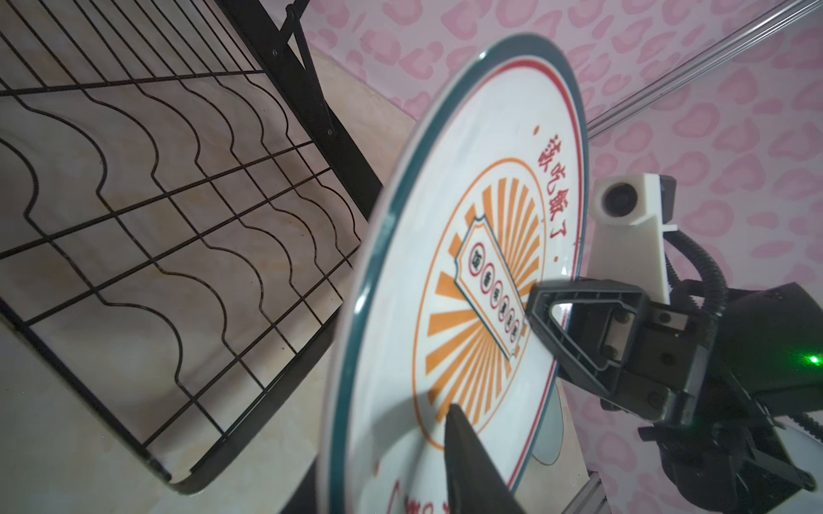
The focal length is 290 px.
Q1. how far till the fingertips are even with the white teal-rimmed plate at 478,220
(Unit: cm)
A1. 3.6

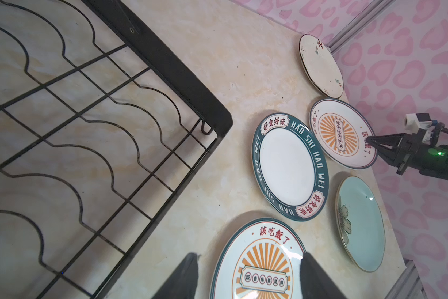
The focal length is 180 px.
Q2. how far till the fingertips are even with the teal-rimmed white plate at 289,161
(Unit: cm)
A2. 27.2

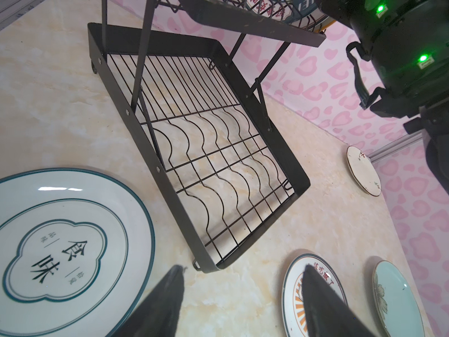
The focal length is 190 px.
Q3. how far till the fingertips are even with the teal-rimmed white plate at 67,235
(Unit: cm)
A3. 11.1

